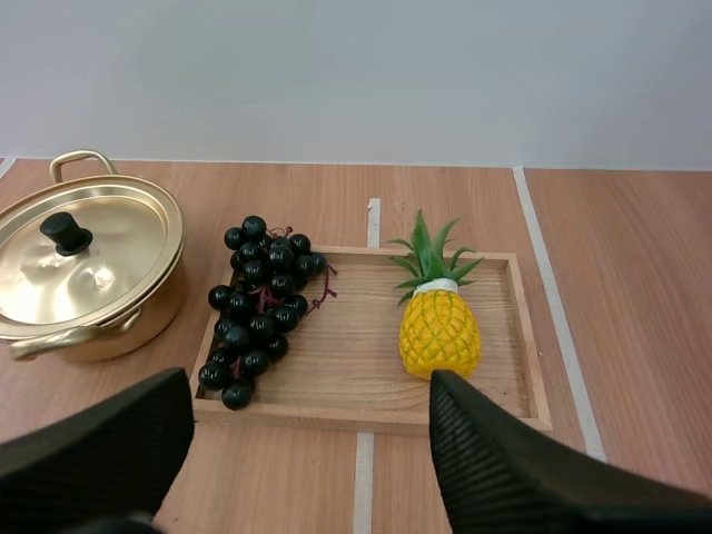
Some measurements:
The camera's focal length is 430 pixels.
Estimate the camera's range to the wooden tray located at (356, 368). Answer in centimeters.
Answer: around 33.9 centimeters
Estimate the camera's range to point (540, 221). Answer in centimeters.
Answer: around 44.3 centimeters
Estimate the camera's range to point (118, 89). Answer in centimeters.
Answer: around 44.5 centimeters
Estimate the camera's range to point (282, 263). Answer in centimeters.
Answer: around 33.9 centimeters
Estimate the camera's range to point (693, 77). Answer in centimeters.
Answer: around 40.5 centimeters
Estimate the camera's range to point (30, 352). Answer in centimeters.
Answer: around 26.1 centimeters
